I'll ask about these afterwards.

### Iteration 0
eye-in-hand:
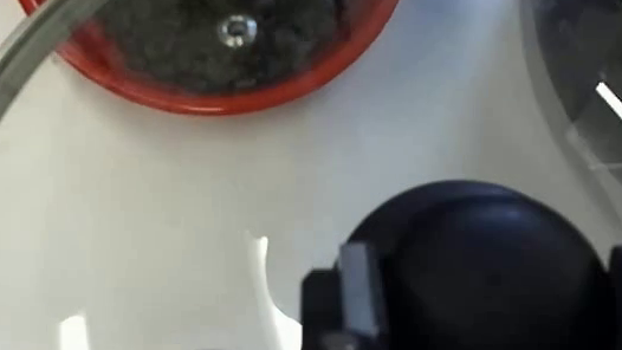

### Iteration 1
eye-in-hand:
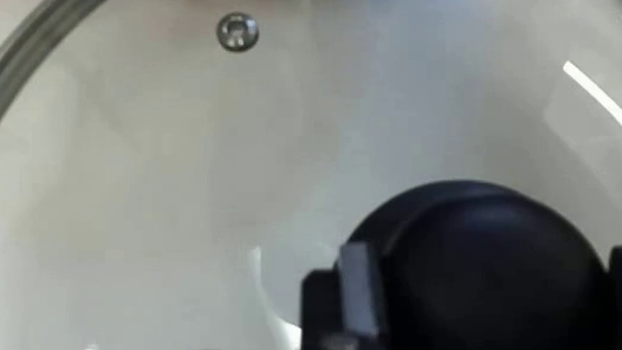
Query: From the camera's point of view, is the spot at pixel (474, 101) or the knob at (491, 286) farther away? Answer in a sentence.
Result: Ranking the knob at (491, 286) and the spot at pixel (474, 101) by depth, the farther comes out as the spot at pixel (474, 101).
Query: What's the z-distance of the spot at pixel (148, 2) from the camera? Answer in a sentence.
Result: The depth at the spot at pixel (148, 2) is 23 cm.
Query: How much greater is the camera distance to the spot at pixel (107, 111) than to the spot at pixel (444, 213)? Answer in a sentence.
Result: Relative to the spot at pixel (444, 213), the spot at pixel (107, 111) is further back by 5 cm.
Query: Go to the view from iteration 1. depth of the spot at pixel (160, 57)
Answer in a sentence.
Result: In camera coordinates, the spot at pixel (160, 57) has a depth of 23 cm.
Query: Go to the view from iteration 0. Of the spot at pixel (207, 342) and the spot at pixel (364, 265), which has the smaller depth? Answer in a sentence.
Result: When the spot at pixel (207, 342) and the spot at pixel (364, 265) are compared by distance to the camera, the closer is the spot at pixel (364, 265).
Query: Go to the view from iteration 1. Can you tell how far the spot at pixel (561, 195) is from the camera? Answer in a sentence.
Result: The spot at pixel (561, 195) is at a depth of 22 cm.
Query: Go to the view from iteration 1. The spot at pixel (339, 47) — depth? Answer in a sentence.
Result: From where the picture was taken, the spot at pixel (339, 47) is about 23 cm away.
